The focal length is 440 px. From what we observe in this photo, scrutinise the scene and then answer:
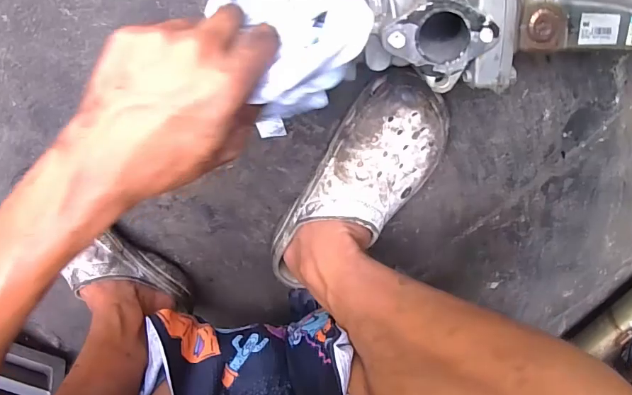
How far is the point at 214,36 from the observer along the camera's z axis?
202mm

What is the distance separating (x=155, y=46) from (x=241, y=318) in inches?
20.65

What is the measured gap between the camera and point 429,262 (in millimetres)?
604

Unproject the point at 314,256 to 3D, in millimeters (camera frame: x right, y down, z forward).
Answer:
(-1, 57, 417)

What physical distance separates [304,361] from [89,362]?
213 millimetres

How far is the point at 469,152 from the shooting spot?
486 millimetres

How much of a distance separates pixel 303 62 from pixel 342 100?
7.83 inches

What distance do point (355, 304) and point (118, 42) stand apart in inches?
10.64

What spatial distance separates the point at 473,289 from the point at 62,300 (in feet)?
2.173

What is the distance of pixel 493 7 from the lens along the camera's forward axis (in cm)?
26.7

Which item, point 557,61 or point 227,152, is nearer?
point 227,152

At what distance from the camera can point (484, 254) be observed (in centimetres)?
61.1

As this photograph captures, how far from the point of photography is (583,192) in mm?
552

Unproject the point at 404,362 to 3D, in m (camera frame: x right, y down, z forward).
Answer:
(0.058, 0.107, 0.265)

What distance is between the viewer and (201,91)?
19.6cm

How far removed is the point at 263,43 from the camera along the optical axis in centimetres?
22.2

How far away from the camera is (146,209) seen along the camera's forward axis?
1.611 feet

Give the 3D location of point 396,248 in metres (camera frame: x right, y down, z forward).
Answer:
(0.109, 0.069, 0.579)

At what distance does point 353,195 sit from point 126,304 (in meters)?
0.273
